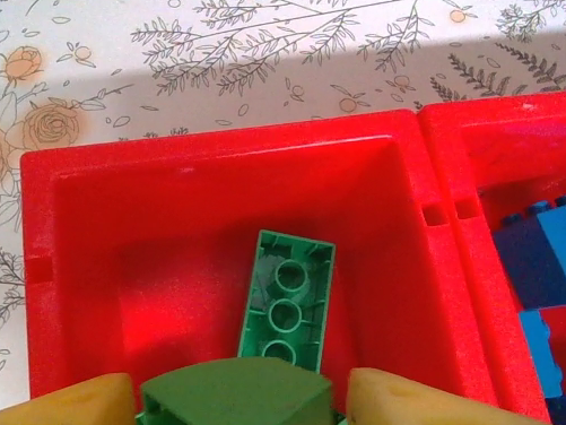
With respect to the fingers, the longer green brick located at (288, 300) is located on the right.
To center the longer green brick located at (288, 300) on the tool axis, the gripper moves 0.019 meters to the right and 0.026 meters down.
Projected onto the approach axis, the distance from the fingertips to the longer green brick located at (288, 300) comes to 0.073 meters.
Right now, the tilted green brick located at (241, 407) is 0.004 meters from the gripper tips.
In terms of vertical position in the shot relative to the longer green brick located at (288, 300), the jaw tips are further down.
